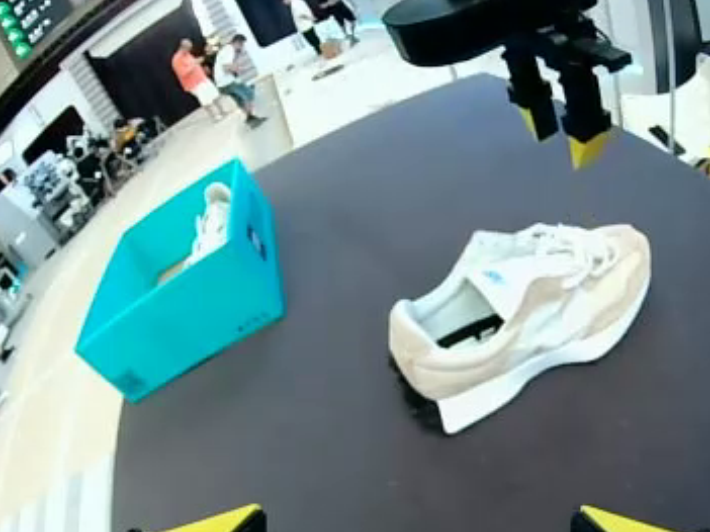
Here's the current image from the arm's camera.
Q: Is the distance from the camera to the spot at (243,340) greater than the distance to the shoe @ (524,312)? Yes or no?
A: Yes.
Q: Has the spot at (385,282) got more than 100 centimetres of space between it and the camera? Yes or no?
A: No.
